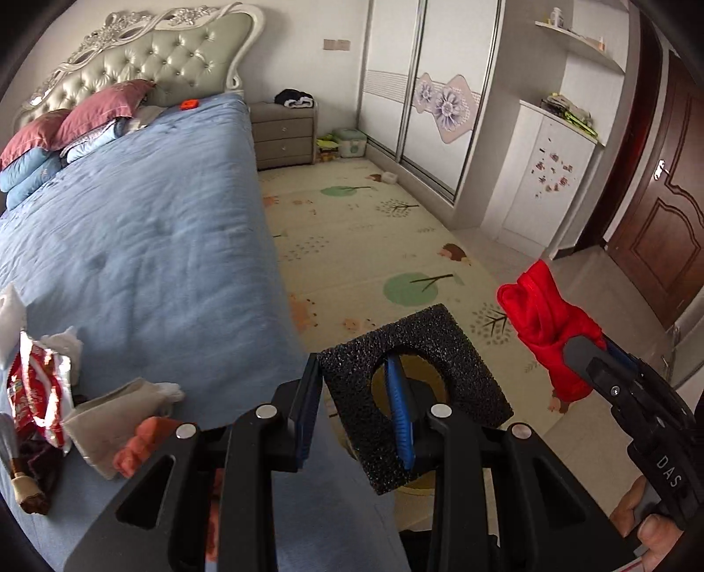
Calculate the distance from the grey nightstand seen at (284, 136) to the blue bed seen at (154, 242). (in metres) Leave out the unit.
1.488
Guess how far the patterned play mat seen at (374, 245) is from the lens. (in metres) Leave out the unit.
1.099
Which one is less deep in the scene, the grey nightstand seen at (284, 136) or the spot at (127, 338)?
spot at (127, 338)
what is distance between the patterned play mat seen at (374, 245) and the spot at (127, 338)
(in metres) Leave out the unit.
1.000
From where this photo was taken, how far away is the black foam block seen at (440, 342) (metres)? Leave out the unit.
0.120
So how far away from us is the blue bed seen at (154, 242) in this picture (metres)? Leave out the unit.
0.256
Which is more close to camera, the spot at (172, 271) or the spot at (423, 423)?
spot at (423, 423)
